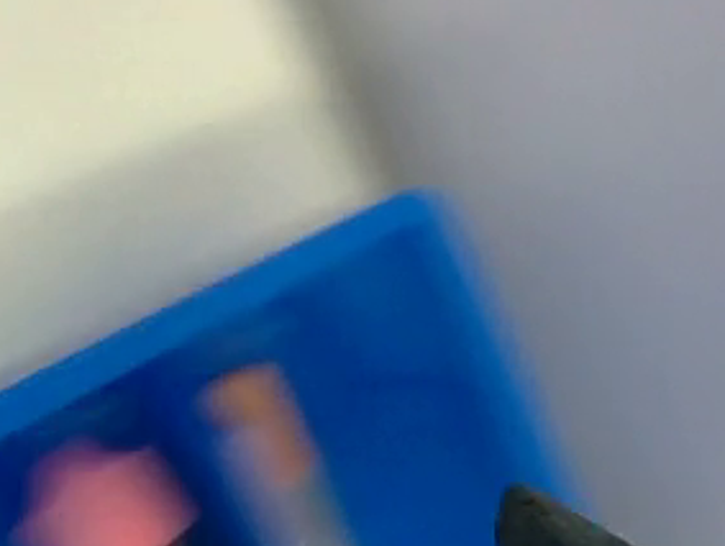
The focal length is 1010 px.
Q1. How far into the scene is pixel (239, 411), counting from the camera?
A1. 33.4 cm.

